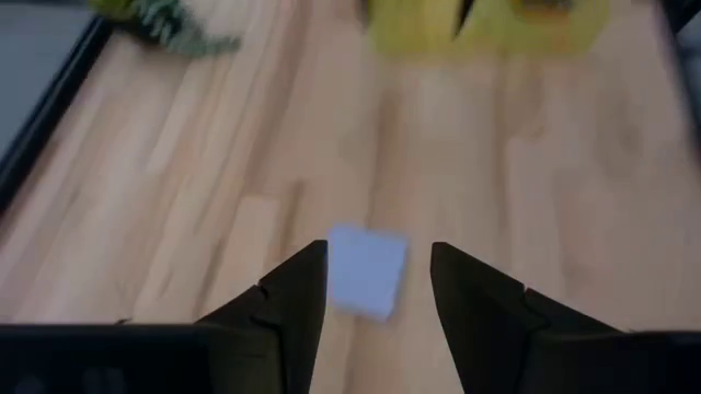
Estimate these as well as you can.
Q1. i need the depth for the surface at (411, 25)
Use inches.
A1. The camera is 19 inches from the surface at (411, 25).

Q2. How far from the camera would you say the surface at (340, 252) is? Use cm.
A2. It's 34 centimetres away.

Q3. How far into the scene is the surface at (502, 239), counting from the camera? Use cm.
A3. It's 34 centimetres away.

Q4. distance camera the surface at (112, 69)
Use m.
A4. Roughly 0.46 metres.

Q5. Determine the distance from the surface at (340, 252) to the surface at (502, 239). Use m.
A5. 0.16 metres or so.

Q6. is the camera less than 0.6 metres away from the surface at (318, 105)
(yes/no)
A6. yes

